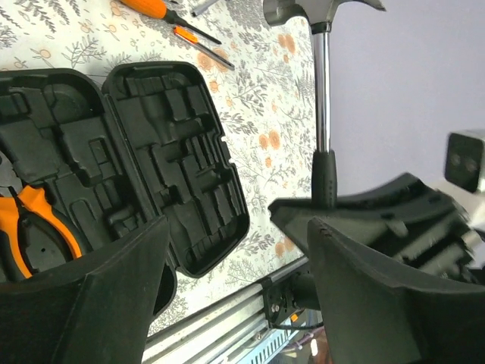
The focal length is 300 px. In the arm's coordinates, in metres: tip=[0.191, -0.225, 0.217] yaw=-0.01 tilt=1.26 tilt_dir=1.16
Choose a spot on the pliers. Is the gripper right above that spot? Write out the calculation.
Pliers: pixel (20, 201)
Going straight down, the gripper lands at: (80, 231)
Error right in the picture ≈ -0.047 m
Error up in the picture ≈ 0.022 m
Picture right, in the arm's axes = (cos(yaw), sin(yaw)) = (cos(-0.01), sin(-0.01)) = (1.000, -0.010)
Picture up, in the arm's axes = (-sin(yaw), cos(yaw)) = (0.010, 1.000)
Move = error right × picture right + error up × picture up = -0.047 × (1.000, -0.010) + 0.022 × (0.010, 1.000) = (-0.047, 0.022) m
Goal = tip + move = (0.191, -0.225) + (-0.047, 0.022) = (0.144, -0.203) m
Length of the move = √((-0.047)² + 0.022²) = 0.052 m
Lined up (within 0.02 m)? 0.052 ≥ 0.02, so no
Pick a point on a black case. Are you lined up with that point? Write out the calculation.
Black case: pixel (123, 155)
Going straight down, the gripper lands at: (80, 231)
Error right in the picture ≈ 0.030 m
Error up in the picture ≈ 0.075 m
Picture right, in the arm's axes = (cos(yaw), sin(yaw)) = (cos(-0.01), sin(-0.01)) = (1.000, -0.010)
Picture up, in the arm's axes = (-sin(yaw), cos(yaw)) = (0.010, 1.000)
Move = error right × picture right + error up × picture up = 0.030 × (1.000, -0.010) + 0.075 × (0.010, 1.000) = (0.031, 0.075) m
Goal = tip + move = (0.191, -0.225) + (0.031, 0.075) = (0.222, -0.150) m
Length of the move = √(0.031² + 0.075²) = 0.081 m
Lined up (within 0.02 m)? 0.081 ≥ 0.02, so no
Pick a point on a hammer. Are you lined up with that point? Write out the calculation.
Hammer: pixel (319, 11)
Going straight down, the gripper lands at: (80, 231)
Error right in the picture ≈ 0.038 m
Error up in the picture ≈ 0.131 m
Picture right, in the arm's axes = (cos(yaw), sin(yaw)) = (cos(-0.01), sin(-0.01)) = (1.000, -0.010)
Picture up, in the arm's axes = (-sin(yaw), cos(yaw)) = (0.010, 1.000)
Move = error right × picture right + error up × picture up = 0.038 × (1.000, -0.010) + 0.131 × (0.010, 1.000) = (0.039, 0.131) m
Goal = tip + move = (0.191, -0.225) + (0.039, 0.131) = (0.230, -0.094) m
Length of the move = √(0.039² + 0.131²) = 0.137 m
Lined up (within 0.02 m)? 0.137 ≥ 0.02, so no
